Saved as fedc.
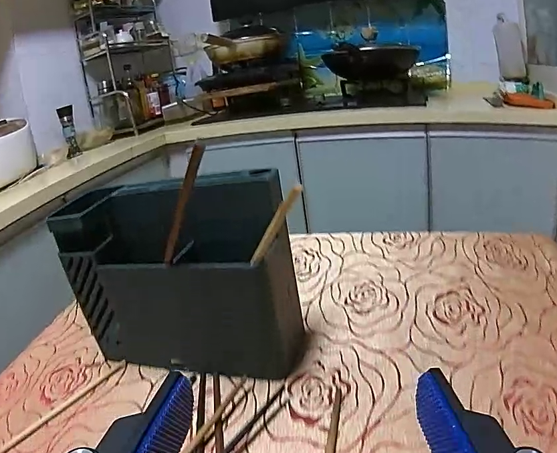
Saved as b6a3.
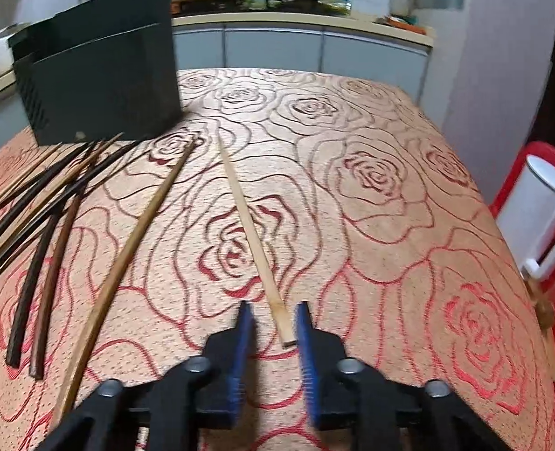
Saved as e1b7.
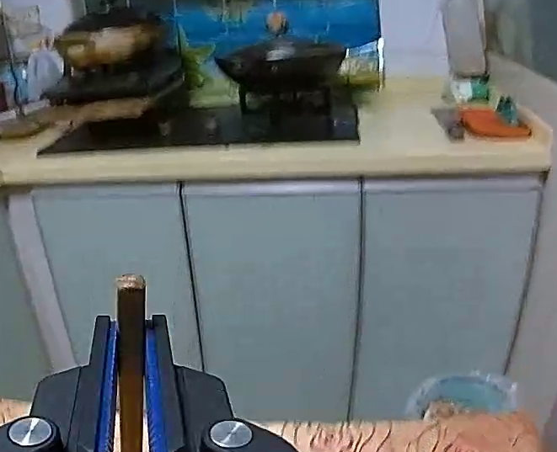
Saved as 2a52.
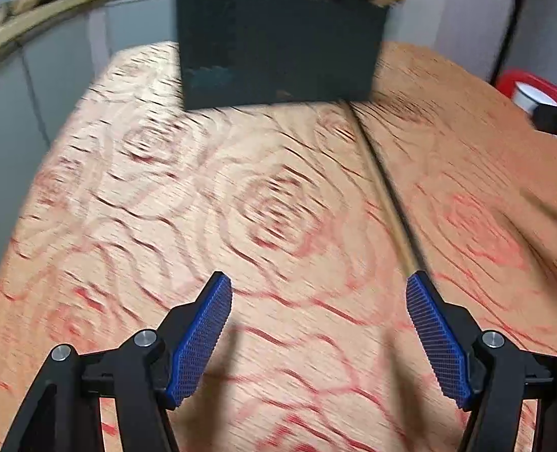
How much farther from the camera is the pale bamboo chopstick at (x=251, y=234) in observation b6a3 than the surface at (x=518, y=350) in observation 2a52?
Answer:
11 cm
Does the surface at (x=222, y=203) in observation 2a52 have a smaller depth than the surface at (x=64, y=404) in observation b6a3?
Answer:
no
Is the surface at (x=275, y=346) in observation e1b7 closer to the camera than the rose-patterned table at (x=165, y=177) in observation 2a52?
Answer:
no
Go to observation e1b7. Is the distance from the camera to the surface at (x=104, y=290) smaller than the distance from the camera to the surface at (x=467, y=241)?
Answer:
no
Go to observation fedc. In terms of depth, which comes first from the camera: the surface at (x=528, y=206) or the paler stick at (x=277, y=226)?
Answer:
the paler stick at (x=277, y=226)
